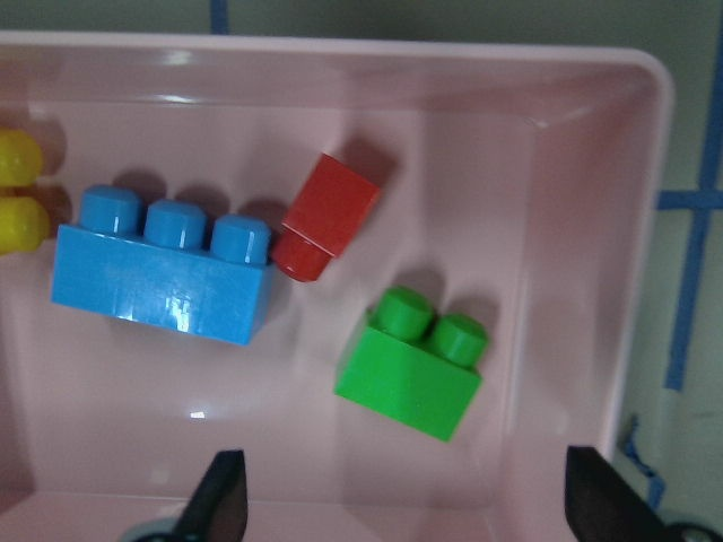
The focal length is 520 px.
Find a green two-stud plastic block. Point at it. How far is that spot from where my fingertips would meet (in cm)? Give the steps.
Where the fingertips would meet: pixel (402, 461), depth ~ 16.0 cm
Green two-stud plastic block: pixel (408, 364), depth ~ 24.6 cm
Forward = object depth - fingertip depth = 24.6 - 16.0 = 8.6 cm
Right of the fingertips ~ 0.9 cm
Down from the fingertips ~ -1.5 cm
Total distance = sqrt(forward**2 + right**2 + down**2) = sqrt(8.6**2 + 0.9**2 + (-1.5)**2) = 8.8 cm
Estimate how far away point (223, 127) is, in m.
0.257
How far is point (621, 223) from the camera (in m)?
0.177
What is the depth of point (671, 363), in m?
0.280
